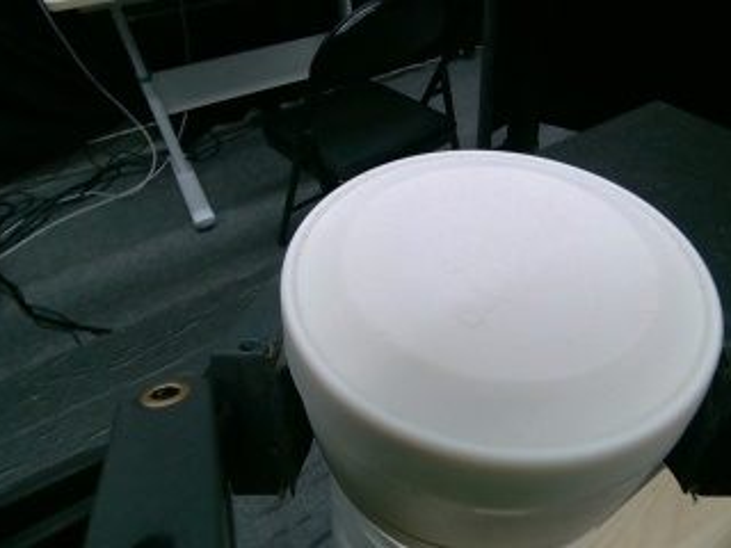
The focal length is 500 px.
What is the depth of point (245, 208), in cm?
175.4
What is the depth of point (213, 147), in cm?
207.1
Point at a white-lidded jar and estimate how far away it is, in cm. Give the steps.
Location: (501, 311)
Edges: (286, 349), (718, 349)
Size in the image = 718 - 286 = 432 px
Real size ~ 5.8 cm
Depth = focal length * real size / size in the image = 500 * 5.8 / 432 = 6.7 cm
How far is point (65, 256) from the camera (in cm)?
160.1
